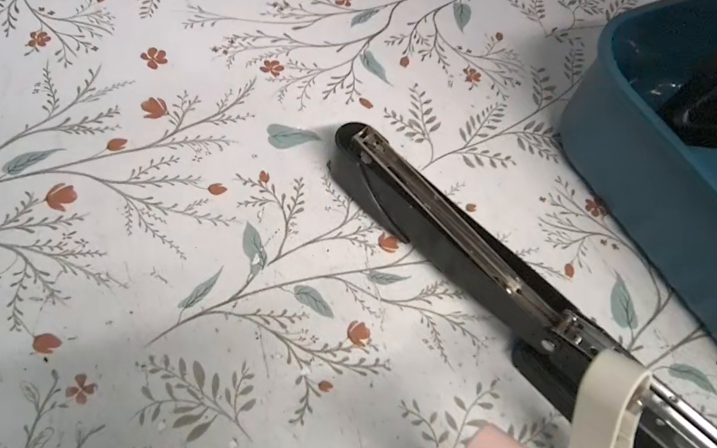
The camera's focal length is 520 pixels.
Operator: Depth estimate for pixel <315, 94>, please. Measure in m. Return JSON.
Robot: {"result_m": 0.331}
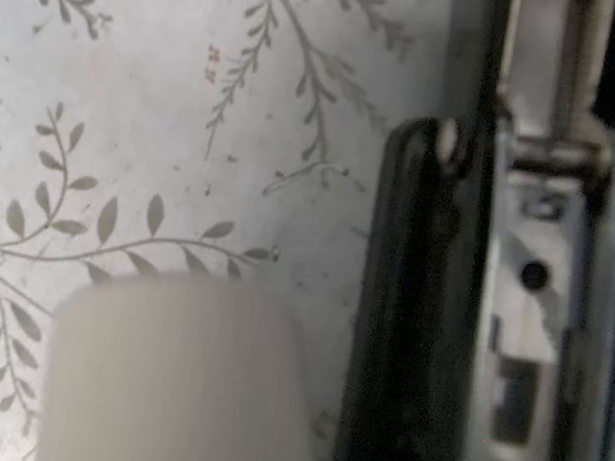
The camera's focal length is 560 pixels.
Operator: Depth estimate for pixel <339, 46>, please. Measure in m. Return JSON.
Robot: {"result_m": 0.106}
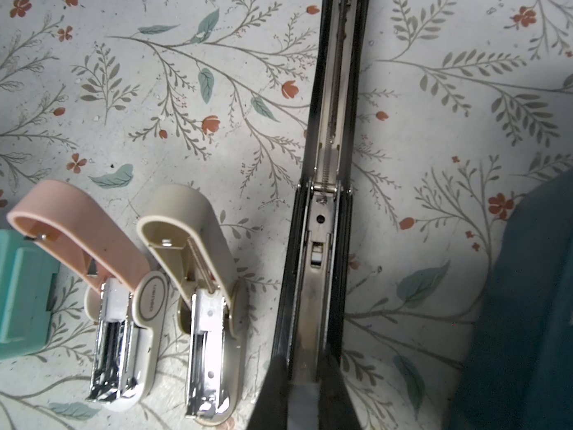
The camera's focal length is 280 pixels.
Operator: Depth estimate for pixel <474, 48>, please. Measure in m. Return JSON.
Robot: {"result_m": 0.160}
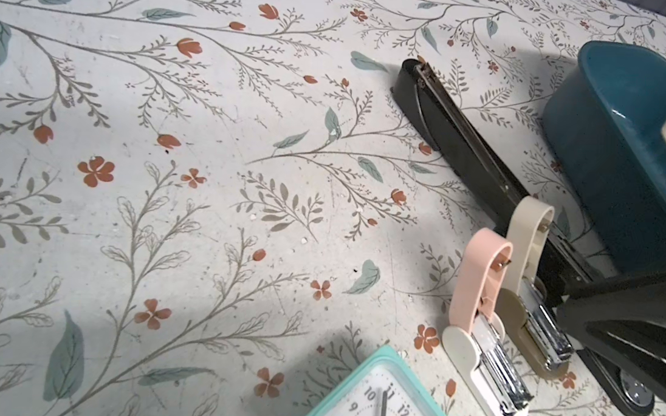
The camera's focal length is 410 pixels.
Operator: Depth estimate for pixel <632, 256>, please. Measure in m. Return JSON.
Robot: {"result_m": 0.289}
